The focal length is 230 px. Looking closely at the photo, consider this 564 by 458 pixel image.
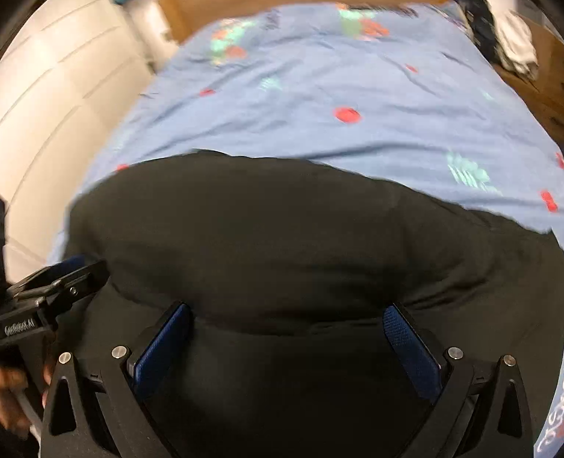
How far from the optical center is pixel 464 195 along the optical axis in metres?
0.21

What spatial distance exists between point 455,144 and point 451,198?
4.50 inches

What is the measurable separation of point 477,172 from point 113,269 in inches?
16.10

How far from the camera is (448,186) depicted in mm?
223

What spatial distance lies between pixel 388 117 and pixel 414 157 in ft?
0.31

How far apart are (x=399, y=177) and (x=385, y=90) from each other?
22.9cm

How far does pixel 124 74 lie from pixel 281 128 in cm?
133.6

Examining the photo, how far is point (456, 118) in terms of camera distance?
0.28 metres

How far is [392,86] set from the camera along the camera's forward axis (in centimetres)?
34.6

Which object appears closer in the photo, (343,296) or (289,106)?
(343,296)

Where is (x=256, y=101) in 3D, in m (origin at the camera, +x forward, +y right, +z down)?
(0.417, -0.053, -0.263)

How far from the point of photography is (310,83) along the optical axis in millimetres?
407

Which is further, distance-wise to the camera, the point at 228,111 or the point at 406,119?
the point at 228,111

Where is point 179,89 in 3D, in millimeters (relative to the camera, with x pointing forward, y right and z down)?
(629, -361, -493)

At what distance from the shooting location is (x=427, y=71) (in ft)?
1.19

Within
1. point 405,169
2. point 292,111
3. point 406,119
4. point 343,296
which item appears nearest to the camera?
point 343,296

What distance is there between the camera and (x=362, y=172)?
26.1 cm

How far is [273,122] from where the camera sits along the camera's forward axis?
36.1 centimetres

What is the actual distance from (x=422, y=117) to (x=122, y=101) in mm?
1443

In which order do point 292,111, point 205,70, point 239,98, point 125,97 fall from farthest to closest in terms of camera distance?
point 125,97 → point 205,70 → point 239,98 → point 292,111

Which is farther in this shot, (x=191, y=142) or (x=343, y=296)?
(x=191, y=142)

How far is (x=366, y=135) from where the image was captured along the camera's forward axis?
0.29m

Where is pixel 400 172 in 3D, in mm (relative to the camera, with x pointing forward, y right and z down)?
(248, 145, -70)
